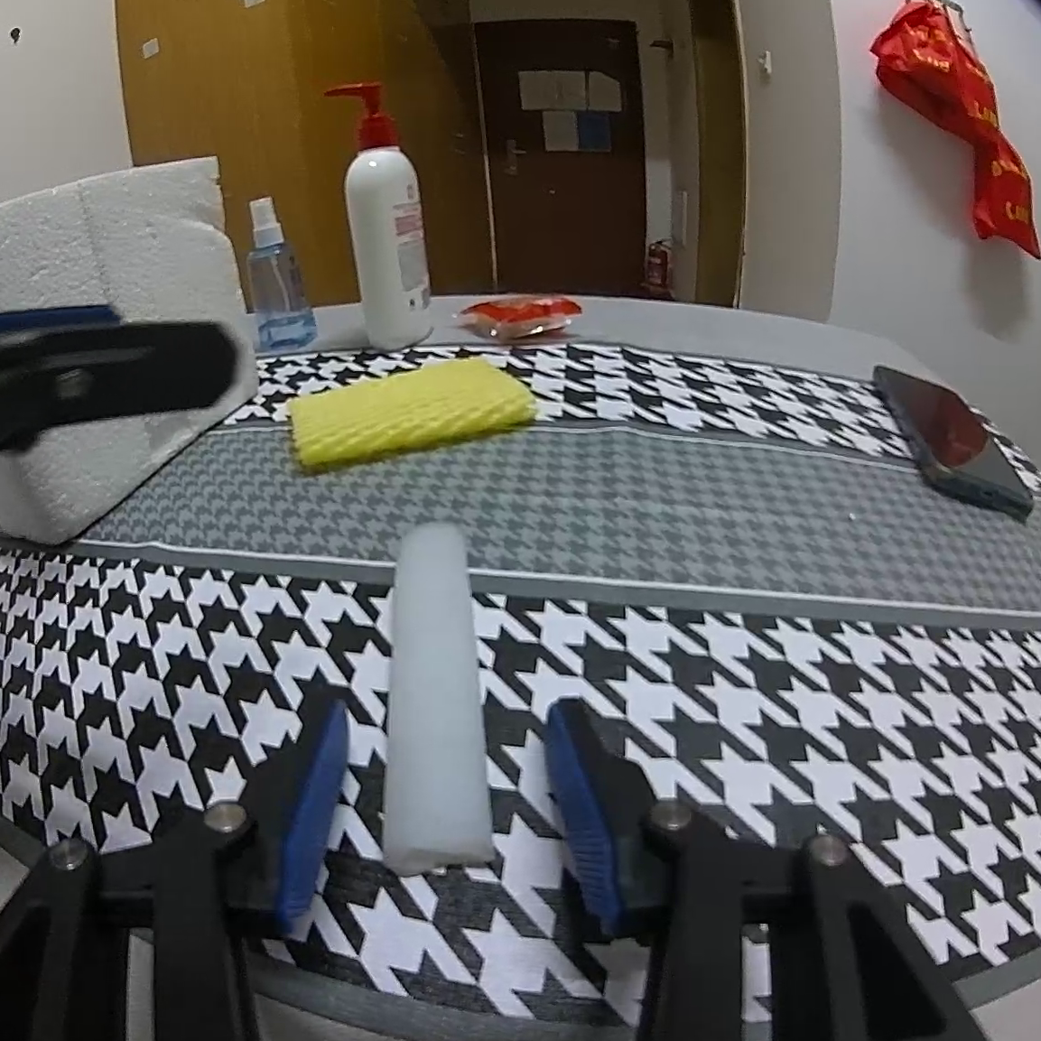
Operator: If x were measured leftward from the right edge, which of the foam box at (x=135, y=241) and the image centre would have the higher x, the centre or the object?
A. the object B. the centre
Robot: A
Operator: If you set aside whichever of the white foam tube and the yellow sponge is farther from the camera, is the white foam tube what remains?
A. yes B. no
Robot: A
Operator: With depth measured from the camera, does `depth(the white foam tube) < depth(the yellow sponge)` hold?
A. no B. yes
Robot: B
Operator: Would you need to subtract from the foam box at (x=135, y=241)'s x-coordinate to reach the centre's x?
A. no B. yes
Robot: A
